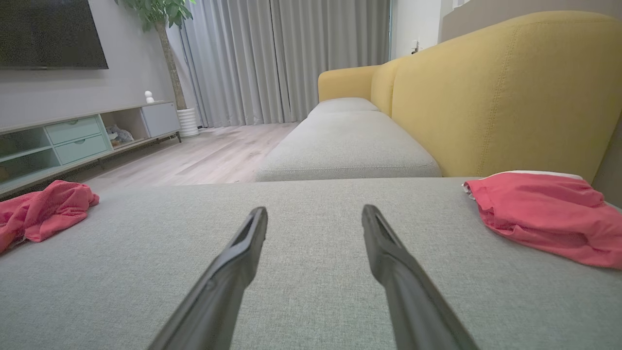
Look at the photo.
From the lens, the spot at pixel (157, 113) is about 253 centimeters away.
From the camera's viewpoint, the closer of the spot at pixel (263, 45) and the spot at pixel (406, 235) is the spot at pixel (406, 235).
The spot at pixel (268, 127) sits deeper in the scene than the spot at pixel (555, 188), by 308 centimeters.
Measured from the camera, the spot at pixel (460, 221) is 32 centimeters away.
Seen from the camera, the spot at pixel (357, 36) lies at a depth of 316 centimeters.
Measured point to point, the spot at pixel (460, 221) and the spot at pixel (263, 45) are 377 centimeters apart.
